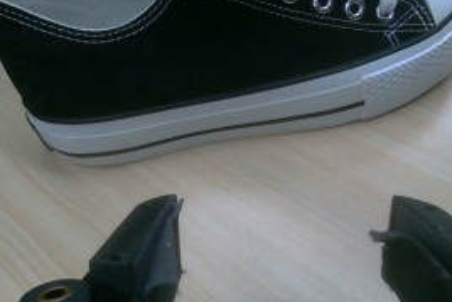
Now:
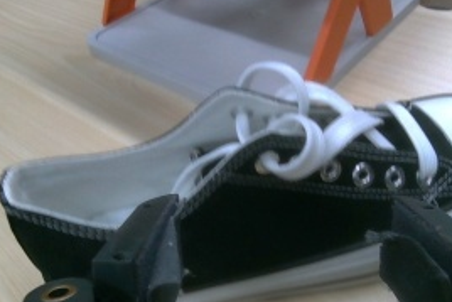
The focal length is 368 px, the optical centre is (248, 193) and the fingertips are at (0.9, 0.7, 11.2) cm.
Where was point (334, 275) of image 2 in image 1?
[298, 109]
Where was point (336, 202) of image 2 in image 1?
[296, 26]
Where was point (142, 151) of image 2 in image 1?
out of view
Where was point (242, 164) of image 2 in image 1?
out of view
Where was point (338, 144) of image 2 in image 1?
out of view
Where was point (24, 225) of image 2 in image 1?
out of view
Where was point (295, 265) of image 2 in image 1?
[258, 91]
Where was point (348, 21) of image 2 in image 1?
out of view
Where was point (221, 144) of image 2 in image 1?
out of view
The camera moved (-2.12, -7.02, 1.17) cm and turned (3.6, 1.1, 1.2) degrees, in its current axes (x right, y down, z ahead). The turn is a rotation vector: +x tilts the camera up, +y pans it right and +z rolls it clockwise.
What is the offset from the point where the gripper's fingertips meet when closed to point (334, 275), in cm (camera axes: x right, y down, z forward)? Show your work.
Match in image 1: (298, 109)
Lens distortion: small
With the camera's turn undone = (298, 109) rotated by (-3.6, -1.1, -1.2) degrees = (289, 132)
Shift in y = 132 - 275 = -143 px
Pixels from centre = 132 - 193 = -61 px
Depth = (focal length * move down - pixels from centre * move ahead) / shift = (368 * (-7.02) - (-61) * 1.17) / (-143) = (-2583.36 - (-71.37)) / (-143) = -2511.99 / (-143) = 17.6 cm
Right of the camera = (x - centre x) * depth / focal length = (334 - 248) * 17.6 / 368 = 4.1 cm
Down from the camera = (y - centre y) * depth / focal length = (275 - 193) * 17.6 / 368 = 3.9 cm
Offset = (right, down, depth) - fingertips = (4.1, 3.9, 17.6) - (0.9, 0.7, 11.2) = (3.2, 3.2, 6.4) cm
Between the fingers? no
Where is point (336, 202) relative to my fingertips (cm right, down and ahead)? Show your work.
Match in image 1: (296, 26)
Lens distortion: small
With the camera's turn undone = (296, 26) rotated by (-3.6, -1.1, -1.2) degrees = (285, 53)
Shift in y = 53 - 202 = -149 px
Pixels from centre = 53 - 193 = -140 px
Depth = (focal length * move down - pixels from centre * move ahead) / shift = (368 * (-7.02) - (-140) * 1.17) / (-149) = (-2583.36 - (-163.8)) / (-149) = -2419.56 / (-149) = 16.2 cm
Right of the camera = (x - centre x) * depth / focal length = (336 - 248) * 16.2 / 368 = 3.9 cm
Down from the camera = (y - centre y) * depth / focal length = (202 - 193) * 16.2 / 368 = 0.4 cm
Offset = (right, down, depth) - fingertips = (3.9, 0.4, 16.2) - (0.9, 0.7, 11.2) = (3.0, -0.3, 5.0) cm
Between the fingers? no
